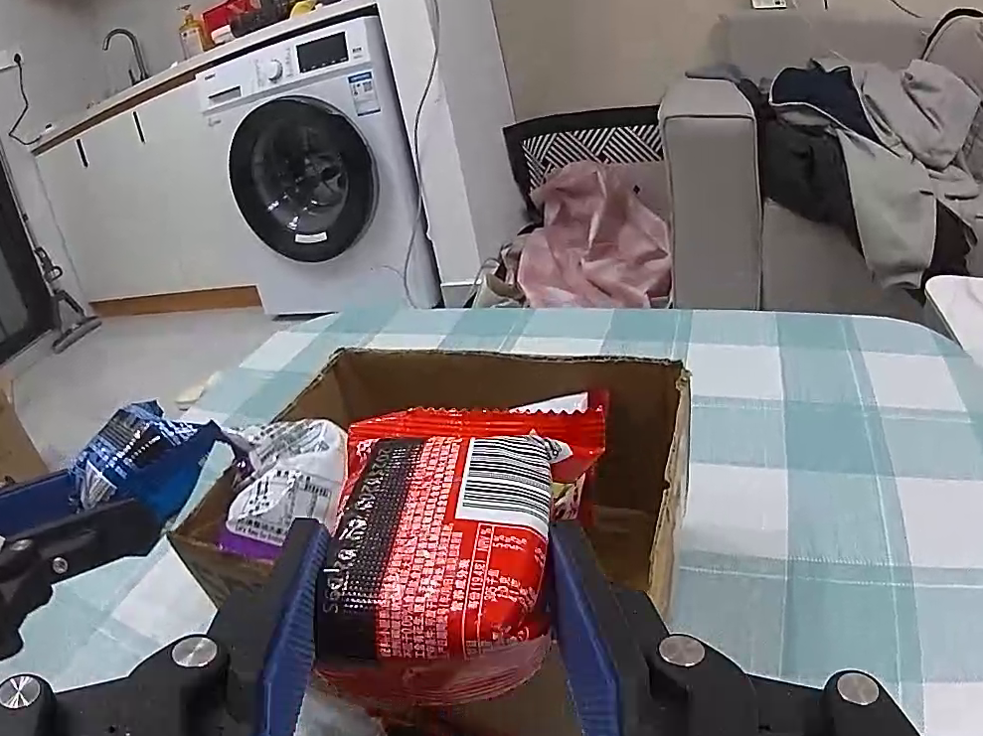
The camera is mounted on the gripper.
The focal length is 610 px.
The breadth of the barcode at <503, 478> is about 1.8 cm.
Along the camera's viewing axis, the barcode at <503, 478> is 12.5 cm out.
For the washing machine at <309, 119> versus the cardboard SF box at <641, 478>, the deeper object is the washing machine.
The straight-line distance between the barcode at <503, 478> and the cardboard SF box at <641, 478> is 23.3 cm.
